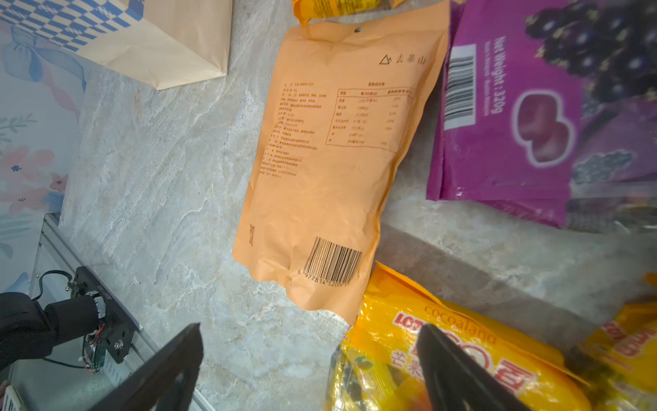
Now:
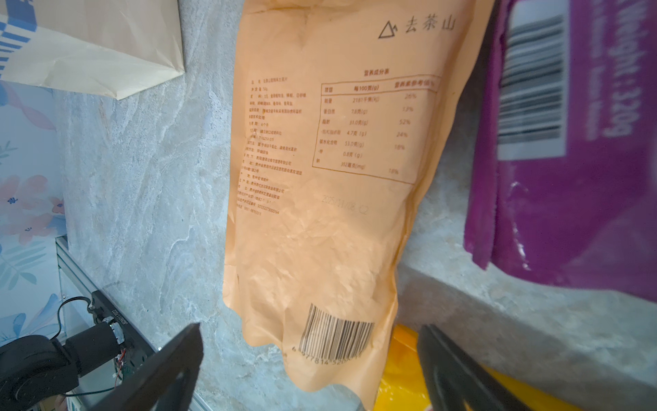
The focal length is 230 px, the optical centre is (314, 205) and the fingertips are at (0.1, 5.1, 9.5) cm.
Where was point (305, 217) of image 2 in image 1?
[316, 178]
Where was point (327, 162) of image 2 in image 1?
[337, 140]
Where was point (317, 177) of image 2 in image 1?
[328, 151]
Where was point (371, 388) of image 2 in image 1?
[354, 307]
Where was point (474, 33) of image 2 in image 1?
[436, 67]
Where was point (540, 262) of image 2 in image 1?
[465, 186]
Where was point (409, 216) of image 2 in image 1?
[392, 173]
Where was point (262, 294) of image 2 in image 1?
[275, 235]
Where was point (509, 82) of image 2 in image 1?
[449, 86]
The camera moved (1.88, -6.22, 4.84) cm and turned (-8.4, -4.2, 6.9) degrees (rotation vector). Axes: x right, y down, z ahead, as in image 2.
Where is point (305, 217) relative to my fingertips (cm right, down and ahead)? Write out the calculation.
Same point in image 1: (316, 178)
Lens distortion: small
Corrected for the turn = (316, 178) rotated by (8.4, 4.2, -6.9) degrees = (328, 142)
Parallax in y = 142 - 217 = -75 px
Pixels from centre = 142 - 205 = -63 px
Depth = (focal length × move down - pixels from centre × move ahead) / parallax = (230 × (-6.22) - (-63) × 4.84) / (-75) = (-1430.6 - (-304.92)) / (-75) = -1125.68 / (-75) = 15.0 cm
Right of the camera = (x - centre x) × depth / focal length = (305 - 314) × 15.0 / 230 = -0.6 cm
Down from the camera = (y - centre y) × depth / focal length = (217 - 205) × 15.0 / 230 = 0.8 cm
From the fingertips = (right, down, depth) - fingertips = (-0.6, 0.8, 15.0) - (0.1, 5.1, 9.5) = (-0.7, -4.3, 5.5) cm
Between the fingers? no
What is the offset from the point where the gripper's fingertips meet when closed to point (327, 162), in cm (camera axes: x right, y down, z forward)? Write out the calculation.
Same point in image 1: (337, 140)
Lens distortion: small
Corrected for the turn = (337, 140) rotated by (8.4, 4.2, -6.9) degrees = (345, 97)
Parallax in y = 97 - 162 = -65 px
Pixels from centre = 97 - 205 = -108 px
Depth = (focal length × move down - pixels from centre × move ahead) / parallax = (230 × (-6.22) - (-108) × 4.84) / (-65) = (-1430.6 - (-522.72)) / (-65) = -907.88 / (-65) = 14.0 cm
Right of the camera = (x - centre x) × depth / focal length = (327 - 314) × 14.0 / 230 = 0.8 cm
Down from the camera = (y - centre y) × depth / focal length = (162 - 205) × 14.0 / 230 = -2.6 cm
From the fingertips = (right, down, depth) - fingertips = (0.8, -2.6, 14.0) - (0.1, 5.1, 9.5) = (0.7, -7.7, 4.5) cm
Between the fingers? no
